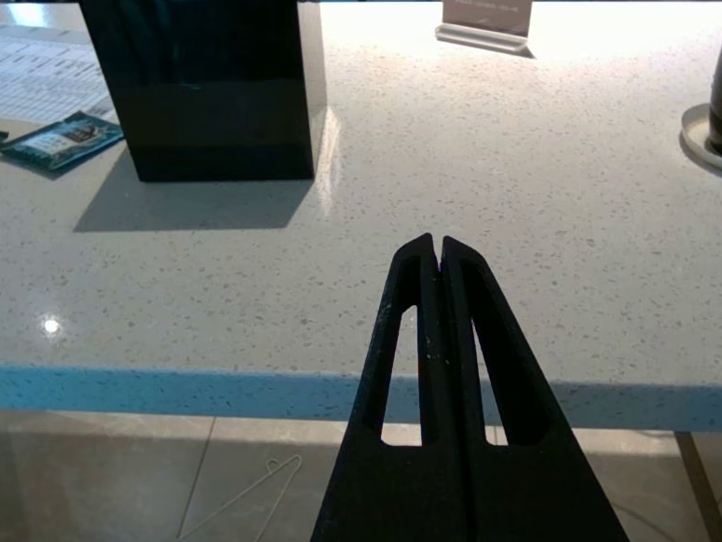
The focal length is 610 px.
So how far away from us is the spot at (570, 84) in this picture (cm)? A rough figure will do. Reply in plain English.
The spot at (570, 84) sits 56 cm from the camera.
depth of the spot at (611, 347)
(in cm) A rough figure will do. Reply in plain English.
In this image, the depth of the spot at (611, 347) is roughly 33 cm.
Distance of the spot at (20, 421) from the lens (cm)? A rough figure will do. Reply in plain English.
Seen from the camera, the spot at (20, 421) lies at a depth of 141 cm.
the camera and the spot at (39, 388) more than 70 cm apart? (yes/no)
No.
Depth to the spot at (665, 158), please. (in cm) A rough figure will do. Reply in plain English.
The range from the camera to the spot at (665, 158) is 46 cm.
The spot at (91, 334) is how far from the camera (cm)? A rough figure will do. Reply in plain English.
The spot at (91, 334) appears at a camera distance of 36 cm.
